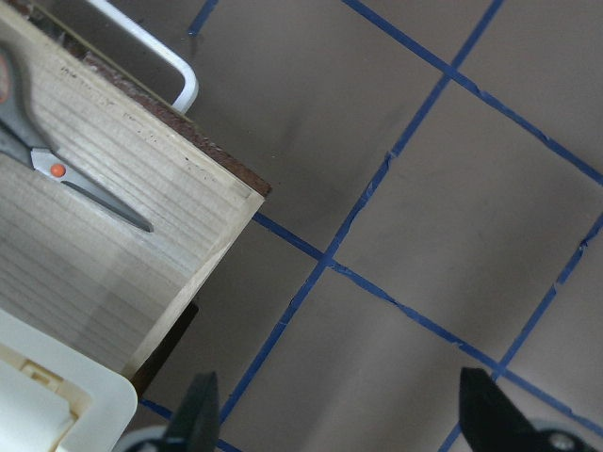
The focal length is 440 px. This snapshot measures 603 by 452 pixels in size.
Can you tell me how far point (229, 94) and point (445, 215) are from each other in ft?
0.864

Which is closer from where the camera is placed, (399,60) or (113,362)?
(113,362)

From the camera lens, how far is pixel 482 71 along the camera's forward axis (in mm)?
464

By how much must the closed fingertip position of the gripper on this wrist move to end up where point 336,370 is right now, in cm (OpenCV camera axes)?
(2.5, 10.4, 32.9)

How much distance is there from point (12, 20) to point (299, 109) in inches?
10.04

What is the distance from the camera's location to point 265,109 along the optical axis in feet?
1.499

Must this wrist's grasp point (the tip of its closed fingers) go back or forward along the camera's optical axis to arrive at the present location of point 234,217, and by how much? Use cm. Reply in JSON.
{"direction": "forward", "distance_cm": 13.7}

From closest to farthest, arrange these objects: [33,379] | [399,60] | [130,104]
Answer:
[33,379] < [130,104] < [399,60]

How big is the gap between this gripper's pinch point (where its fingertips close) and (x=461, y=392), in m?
0.043

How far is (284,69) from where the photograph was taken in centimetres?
45.4

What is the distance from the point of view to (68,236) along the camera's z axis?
0.339 meters

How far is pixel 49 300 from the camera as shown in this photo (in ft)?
1.115

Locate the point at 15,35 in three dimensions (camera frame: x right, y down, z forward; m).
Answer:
(-0.219, -0.145, 0.330)

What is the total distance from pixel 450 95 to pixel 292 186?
194 millimetres

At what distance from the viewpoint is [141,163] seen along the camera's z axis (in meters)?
0.339

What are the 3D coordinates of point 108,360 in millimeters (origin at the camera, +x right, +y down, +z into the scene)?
(-153, 106, 344)

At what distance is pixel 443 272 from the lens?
484 millimetres

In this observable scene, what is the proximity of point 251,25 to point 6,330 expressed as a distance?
1.155ft

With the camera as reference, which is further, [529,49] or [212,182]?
[529,49]

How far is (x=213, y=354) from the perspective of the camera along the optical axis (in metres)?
0.481

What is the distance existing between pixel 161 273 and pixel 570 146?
0.443m

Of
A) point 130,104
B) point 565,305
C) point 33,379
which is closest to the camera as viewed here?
point 33,379

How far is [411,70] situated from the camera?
0.460 meters

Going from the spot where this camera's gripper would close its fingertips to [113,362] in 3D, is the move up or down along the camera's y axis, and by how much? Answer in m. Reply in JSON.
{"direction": "down", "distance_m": 0.049}

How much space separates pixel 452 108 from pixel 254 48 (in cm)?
21.7

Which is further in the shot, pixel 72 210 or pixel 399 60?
pixel 399 60

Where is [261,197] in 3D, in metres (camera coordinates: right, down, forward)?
(-0.028, -0.019, 0.291)
